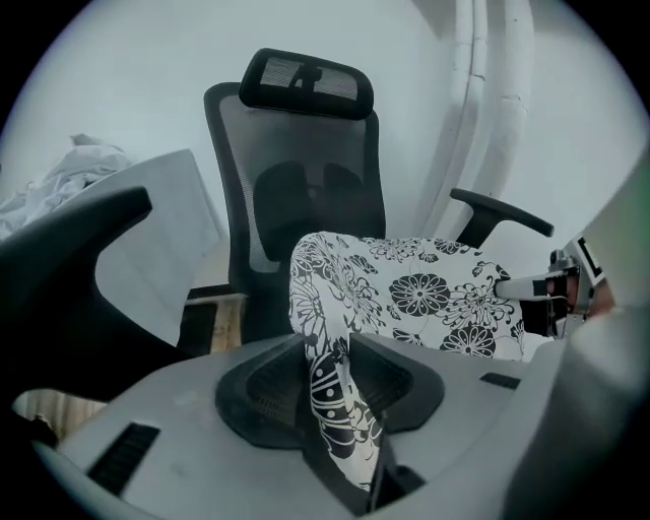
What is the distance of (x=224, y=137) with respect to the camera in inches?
9.44

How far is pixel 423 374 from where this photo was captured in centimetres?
4.9

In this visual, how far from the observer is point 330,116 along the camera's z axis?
1.061 feet

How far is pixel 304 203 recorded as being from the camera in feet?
1.207

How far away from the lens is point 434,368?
0.166ft

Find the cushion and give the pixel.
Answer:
(406,294)

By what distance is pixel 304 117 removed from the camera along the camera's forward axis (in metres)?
0.301
